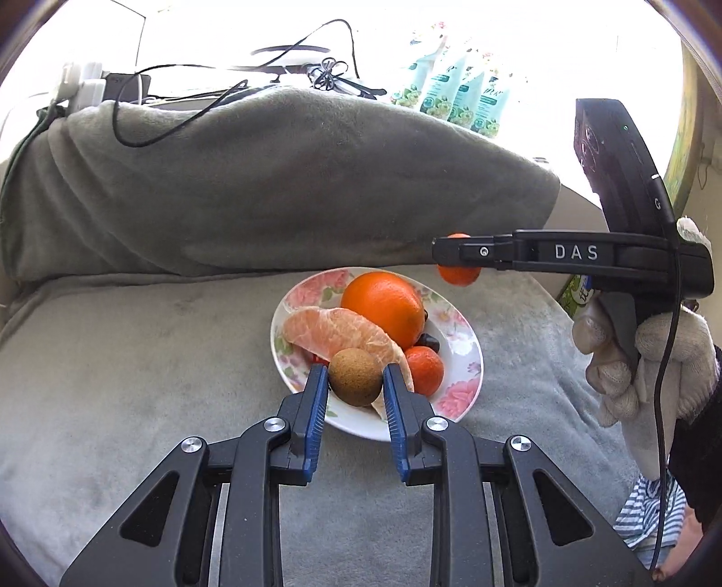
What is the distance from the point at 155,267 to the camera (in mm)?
245

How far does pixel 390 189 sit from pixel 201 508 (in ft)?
0.986

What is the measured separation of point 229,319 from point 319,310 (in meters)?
0.101

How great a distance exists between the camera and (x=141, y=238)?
213 mm

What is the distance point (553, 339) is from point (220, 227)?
42.8cm

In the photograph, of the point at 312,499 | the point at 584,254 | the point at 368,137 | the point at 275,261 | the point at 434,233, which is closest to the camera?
the point at 584,254

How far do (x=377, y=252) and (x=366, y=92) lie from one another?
0.650ft

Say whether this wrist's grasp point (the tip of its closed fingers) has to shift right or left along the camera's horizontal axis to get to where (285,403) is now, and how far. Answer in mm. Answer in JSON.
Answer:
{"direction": "left", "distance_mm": 25}

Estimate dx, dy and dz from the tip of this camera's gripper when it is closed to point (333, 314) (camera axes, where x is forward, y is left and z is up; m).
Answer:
(0.058, 0.015, 0.025)

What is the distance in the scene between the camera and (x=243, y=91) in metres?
0.173

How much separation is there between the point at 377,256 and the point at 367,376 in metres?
0.248

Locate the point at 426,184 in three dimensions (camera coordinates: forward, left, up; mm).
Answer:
(293, -81, 132)

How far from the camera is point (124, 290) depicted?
0.227 meters

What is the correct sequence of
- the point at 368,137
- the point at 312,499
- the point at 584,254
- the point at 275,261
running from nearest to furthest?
the point at 584,254 < the point at 312,499 < the point at 368,137 < the point at 275,261

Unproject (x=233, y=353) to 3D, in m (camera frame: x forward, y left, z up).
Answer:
(0.213, 0.101, -0.045)

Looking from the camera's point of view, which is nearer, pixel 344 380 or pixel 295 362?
pixel 344 380

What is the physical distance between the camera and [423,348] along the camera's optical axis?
0.666ft

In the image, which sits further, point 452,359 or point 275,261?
point 275,261

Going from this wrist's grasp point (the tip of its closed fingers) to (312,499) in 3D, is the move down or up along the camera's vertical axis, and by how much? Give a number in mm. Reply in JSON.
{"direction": "down", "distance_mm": 91}

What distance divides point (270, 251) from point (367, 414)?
19.4 cm

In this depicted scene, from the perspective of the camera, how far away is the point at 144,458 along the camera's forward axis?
126mm

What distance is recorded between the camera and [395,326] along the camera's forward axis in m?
0.203

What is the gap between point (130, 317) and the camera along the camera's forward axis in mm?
206

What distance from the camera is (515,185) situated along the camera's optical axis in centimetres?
33.2

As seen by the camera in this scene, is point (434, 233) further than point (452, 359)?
Yes

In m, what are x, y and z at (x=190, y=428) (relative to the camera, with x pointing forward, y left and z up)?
(0.156, 0.117, -0.091)

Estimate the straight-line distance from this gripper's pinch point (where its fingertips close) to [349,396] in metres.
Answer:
0.017
